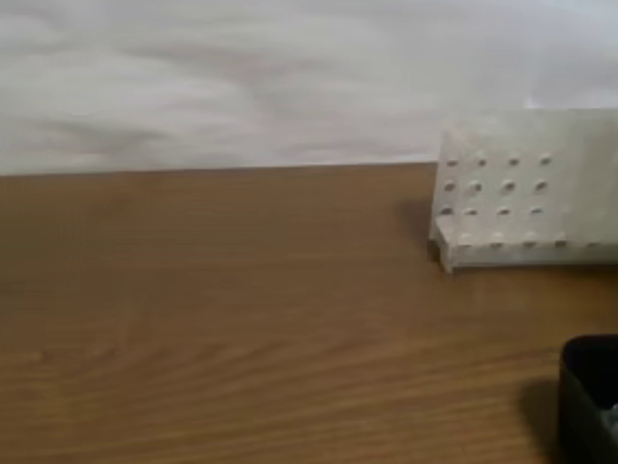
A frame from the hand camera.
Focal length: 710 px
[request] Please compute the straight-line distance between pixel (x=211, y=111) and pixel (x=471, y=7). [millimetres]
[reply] approx 231 millimetres
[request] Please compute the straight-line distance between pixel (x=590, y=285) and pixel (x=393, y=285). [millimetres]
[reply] approx 131 millimetres
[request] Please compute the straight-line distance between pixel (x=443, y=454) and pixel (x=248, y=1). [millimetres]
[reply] approx 388 millimetres
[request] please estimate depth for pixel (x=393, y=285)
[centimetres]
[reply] It's about 47.9 centimetres away.
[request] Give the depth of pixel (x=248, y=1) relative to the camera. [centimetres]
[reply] 57.1 centimetres or so.
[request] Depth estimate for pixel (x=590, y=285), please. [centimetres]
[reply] I'd estimate 48.7 centimetres.
